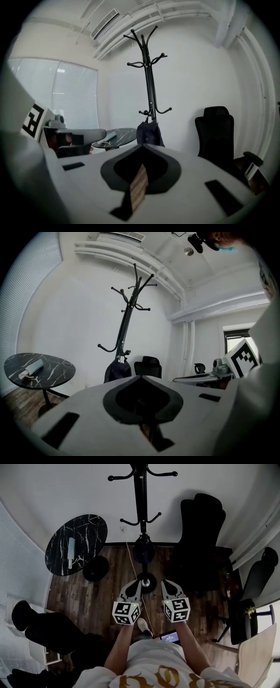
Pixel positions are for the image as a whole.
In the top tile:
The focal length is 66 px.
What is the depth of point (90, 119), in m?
1.411
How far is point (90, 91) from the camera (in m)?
1.442
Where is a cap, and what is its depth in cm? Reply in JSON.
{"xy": [148, 132], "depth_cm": 32.0}
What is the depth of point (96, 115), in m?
1.547
